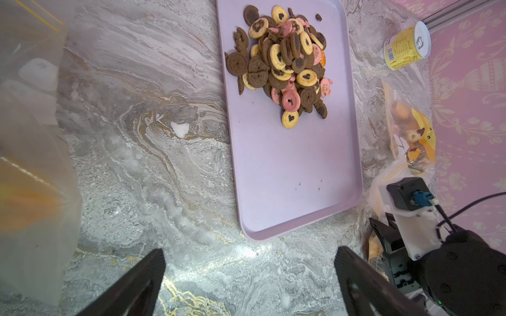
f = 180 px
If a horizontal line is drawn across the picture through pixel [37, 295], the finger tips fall above it.
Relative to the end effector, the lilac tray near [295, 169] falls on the right.
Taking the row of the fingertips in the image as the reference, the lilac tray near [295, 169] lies above it.
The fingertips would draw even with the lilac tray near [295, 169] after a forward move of 19.1 centimeters.
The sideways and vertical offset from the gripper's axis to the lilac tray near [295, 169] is 7.5 centimeters to the right and 6.5 centimeters down.
